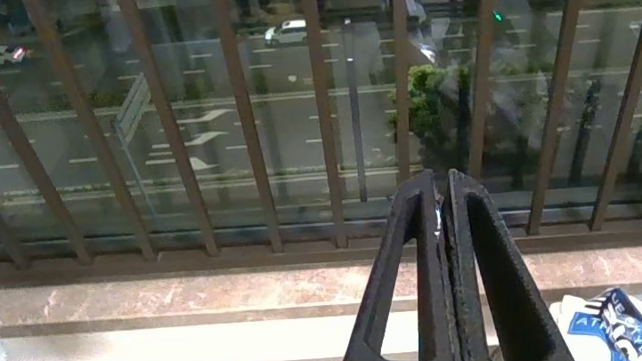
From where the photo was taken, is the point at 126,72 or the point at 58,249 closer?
the point at 126,72

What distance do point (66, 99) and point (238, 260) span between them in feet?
1.396

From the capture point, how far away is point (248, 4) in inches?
33.77

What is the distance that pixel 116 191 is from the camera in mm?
1087

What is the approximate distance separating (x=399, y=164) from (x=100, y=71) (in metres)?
0.507

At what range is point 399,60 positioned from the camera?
0.895 m

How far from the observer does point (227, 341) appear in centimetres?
126.4

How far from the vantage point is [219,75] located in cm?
94.2

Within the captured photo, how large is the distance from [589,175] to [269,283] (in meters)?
0.667

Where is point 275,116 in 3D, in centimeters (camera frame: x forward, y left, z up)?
(99.3, 7.5, 10.6)

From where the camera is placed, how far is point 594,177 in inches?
42.01

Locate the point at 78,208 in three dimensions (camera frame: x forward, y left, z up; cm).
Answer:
(116.4, 46.3, -5.6)

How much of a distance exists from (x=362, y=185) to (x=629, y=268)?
560 mm

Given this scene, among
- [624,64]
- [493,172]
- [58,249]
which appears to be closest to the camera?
[624,64]

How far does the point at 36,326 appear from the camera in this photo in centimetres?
119.3

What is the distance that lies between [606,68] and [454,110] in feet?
0.837

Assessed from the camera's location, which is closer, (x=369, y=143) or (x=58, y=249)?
(x=369, y=143)

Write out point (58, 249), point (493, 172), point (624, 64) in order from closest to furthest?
point (624, 64), point (493, 172), point (58, 249)

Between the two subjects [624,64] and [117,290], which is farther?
[117,290]

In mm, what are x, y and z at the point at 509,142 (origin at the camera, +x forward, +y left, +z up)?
(1009, -336, 68)

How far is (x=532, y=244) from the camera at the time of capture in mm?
1117

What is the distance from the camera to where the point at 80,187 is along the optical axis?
1.127 meters

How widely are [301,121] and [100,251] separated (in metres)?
0.534
